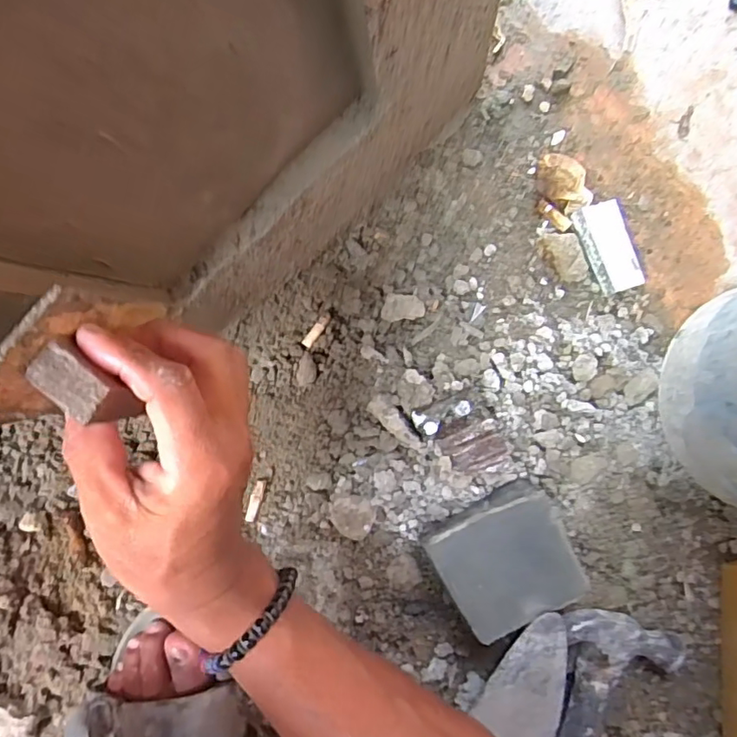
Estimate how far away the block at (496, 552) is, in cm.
38.7
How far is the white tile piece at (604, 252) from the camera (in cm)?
43.8
